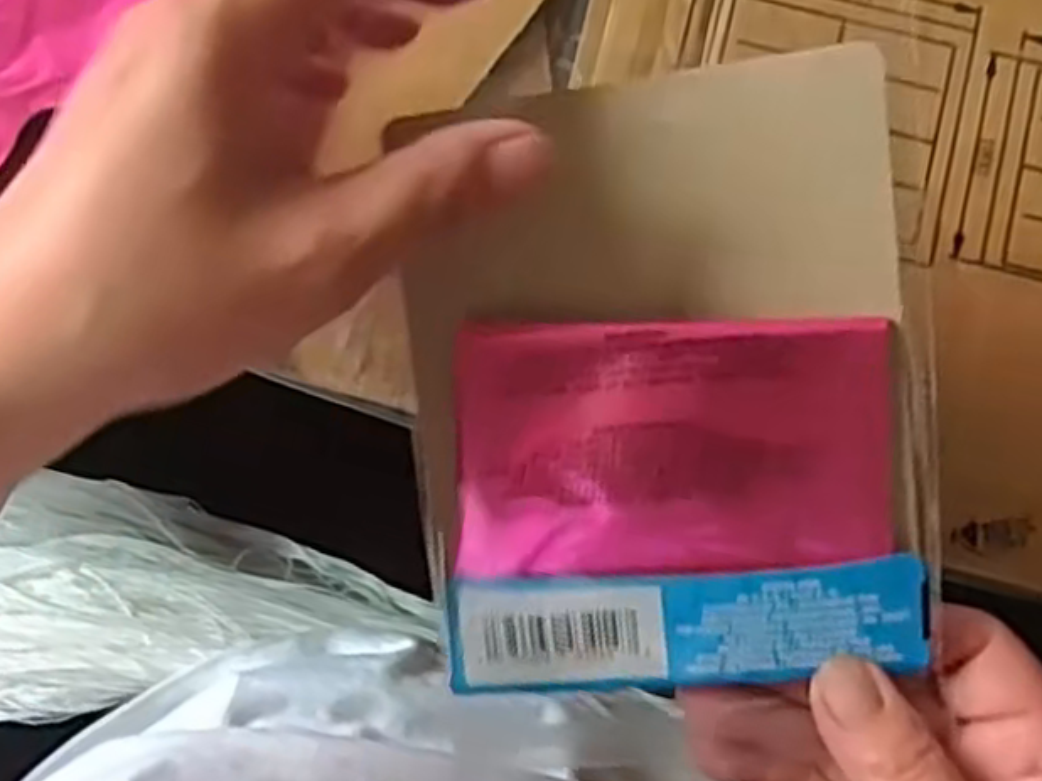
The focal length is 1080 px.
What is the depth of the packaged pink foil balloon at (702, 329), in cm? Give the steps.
Edge pixels: (670, 77), (670, 692)
Real size ≈ 14.4 cm
Apparent size = 692 - 77 = 615 px
Depth = focal length · real size / apparent size = 1080 · 14.4 / 615 = 25.3 cm
